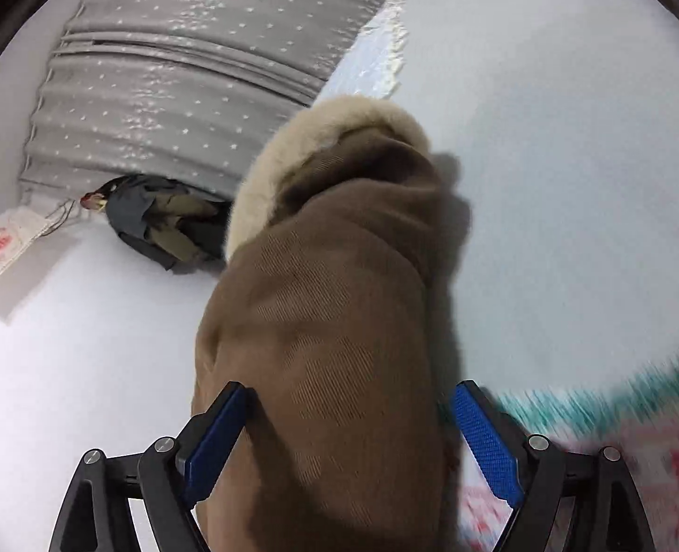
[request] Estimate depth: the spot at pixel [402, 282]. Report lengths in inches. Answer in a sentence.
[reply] Along the camera's viewing axis, the spot at pixel [402, 282] is 4.9 inches out.
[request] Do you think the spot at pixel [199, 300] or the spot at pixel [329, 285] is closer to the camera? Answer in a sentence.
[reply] Of the spot at pixel [199, 300] and the spot at pixel [329, 285], nearest the camera position is the spot at pixel [329, 285].
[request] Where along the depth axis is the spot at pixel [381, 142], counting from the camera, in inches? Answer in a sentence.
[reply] The spot at pixel [381, 142] is at a depth of 5.4 inches.
